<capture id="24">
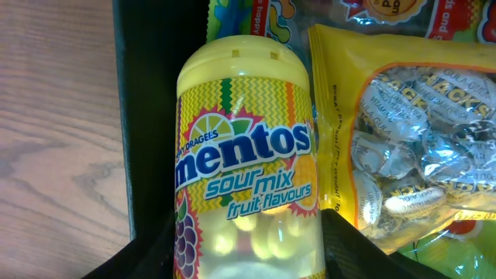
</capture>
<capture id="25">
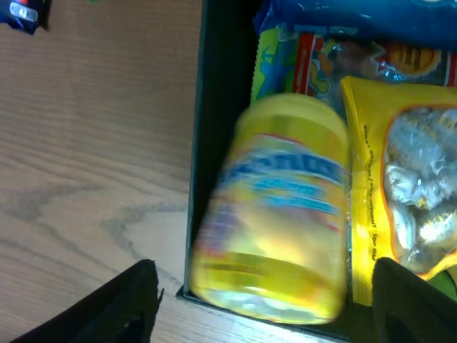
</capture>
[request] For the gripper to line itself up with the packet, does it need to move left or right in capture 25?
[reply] Left
